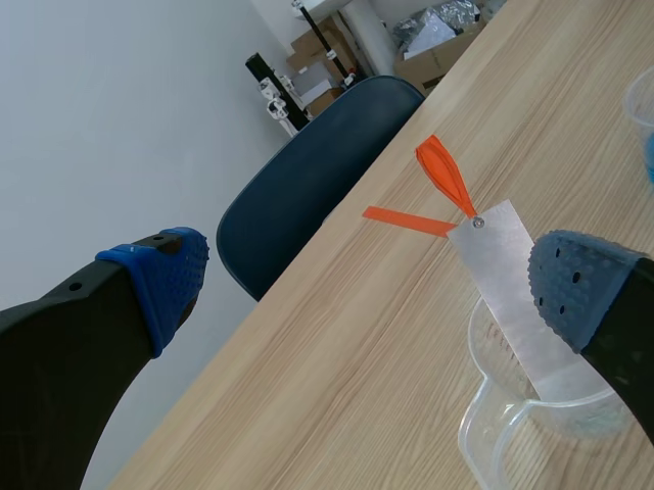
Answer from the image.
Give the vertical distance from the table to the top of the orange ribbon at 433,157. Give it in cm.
approximately 17.1 cm
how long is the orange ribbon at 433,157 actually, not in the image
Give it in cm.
approximately 5.7 cm
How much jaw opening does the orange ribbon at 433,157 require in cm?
approximately 1.7 cm
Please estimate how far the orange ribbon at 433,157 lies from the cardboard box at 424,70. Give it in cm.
approximately 222.4 cm
